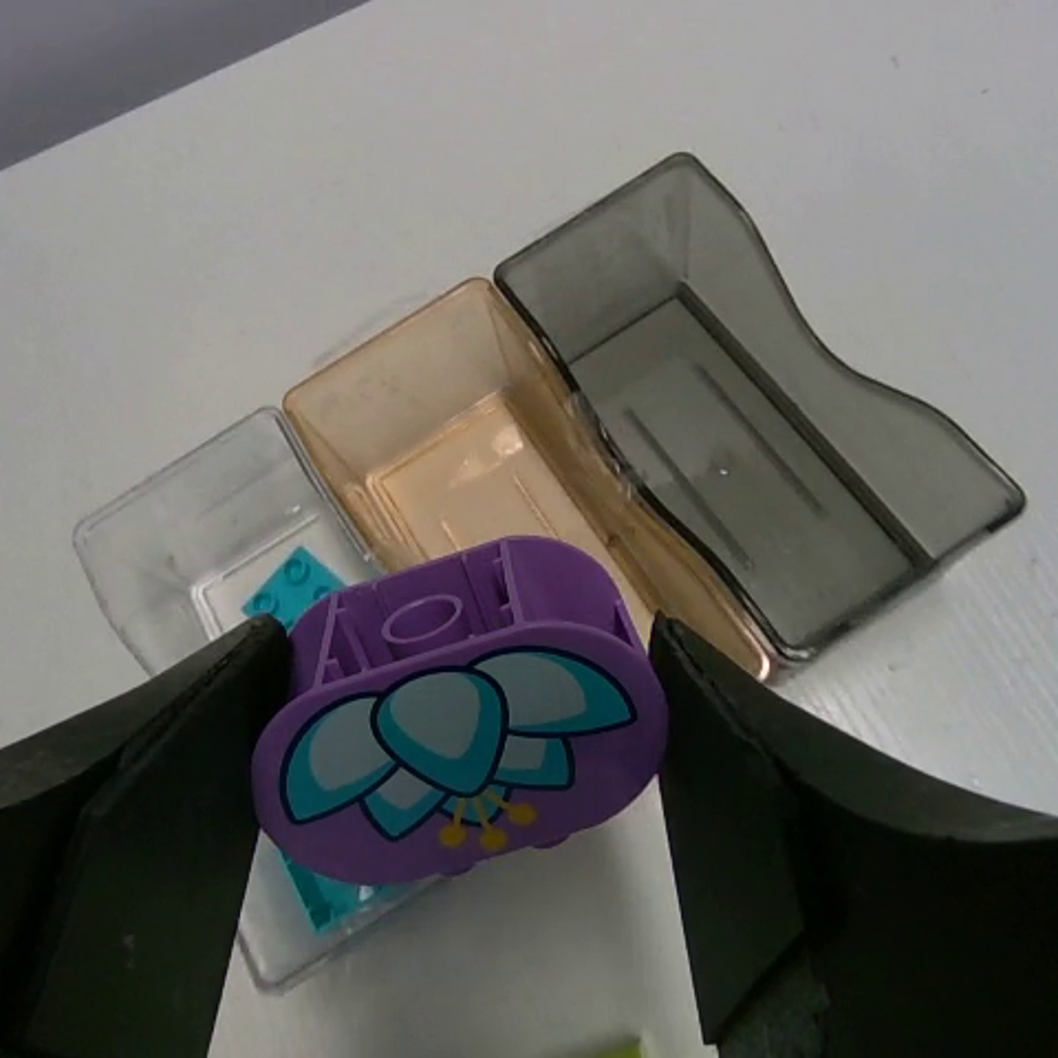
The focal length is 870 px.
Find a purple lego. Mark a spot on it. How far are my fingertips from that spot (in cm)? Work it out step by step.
Where the fingertips would meet: at (468, 638), depth ≈ 14.9 cm
Purple lego: at (472, 717), depth ≈ 11.9 cm
Forward = object depth − fingertip depth = 11.9 − 14.9 = -3.0 cm
Right of the fingertips ≈ 0.2 cm
Down from the fingertips ≈ 0.8 cm
Total distance = √(forward² + right² + down²) = √((-3.0)² + 0.2² + 0.8²) = 3.1 cm
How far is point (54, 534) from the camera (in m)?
0.362
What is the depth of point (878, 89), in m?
0.363
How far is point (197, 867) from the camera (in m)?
0.105
